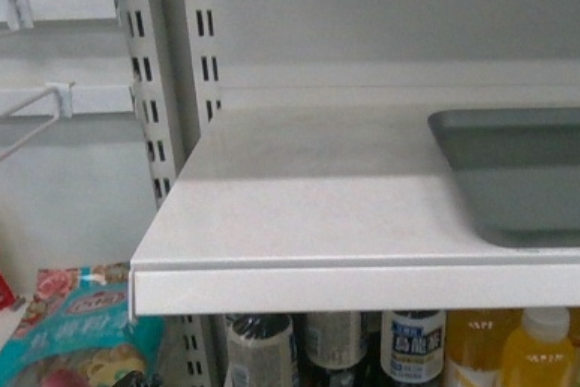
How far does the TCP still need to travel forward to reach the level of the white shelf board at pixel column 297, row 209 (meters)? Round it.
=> About 0.35 meters
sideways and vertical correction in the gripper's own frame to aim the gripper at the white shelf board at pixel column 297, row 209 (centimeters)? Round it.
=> Left by 4 centimeters; down by 14 centimeters
